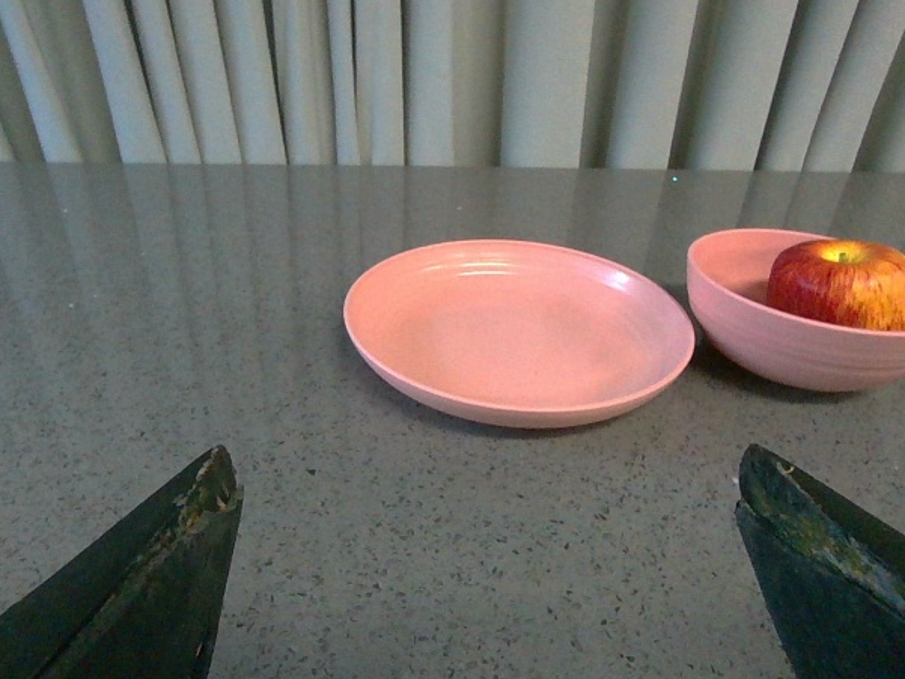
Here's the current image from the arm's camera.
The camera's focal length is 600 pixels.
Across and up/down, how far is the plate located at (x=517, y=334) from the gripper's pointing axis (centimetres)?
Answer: 5 to the right; 12 down
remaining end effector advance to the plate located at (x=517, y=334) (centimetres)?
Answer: 24
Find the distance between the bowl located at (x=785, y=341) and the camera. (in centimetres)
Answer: 29
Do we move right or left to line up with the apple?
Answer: right
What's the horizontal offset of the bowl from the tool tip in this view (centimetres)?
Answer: 17 to the right
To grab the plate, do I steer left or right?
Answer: right
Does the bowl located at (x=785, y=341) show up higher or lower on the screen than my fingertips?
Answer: higher
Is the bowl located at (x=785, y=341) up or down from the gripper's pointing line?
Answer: down
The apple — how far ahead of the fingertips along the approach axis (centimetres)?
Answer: 20
